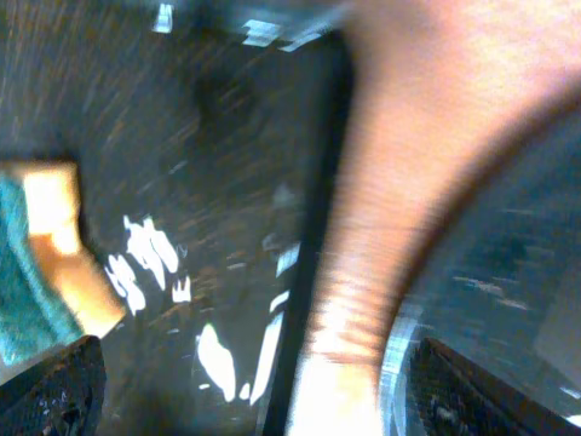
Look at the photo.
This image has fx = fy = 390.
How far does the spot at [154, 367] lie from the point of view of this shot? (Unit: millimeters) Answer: 223
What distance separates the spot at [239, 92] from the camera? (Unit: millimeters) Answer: 186
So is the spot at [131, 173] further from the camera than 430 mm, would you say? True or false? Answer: false
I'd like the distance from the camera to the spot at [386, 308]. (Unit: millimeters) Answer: 237
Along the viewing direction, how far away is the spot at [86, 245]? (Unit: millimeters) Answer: 195
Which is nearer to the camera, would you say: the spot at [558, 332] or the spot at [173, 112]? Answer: spot at [173, 112]
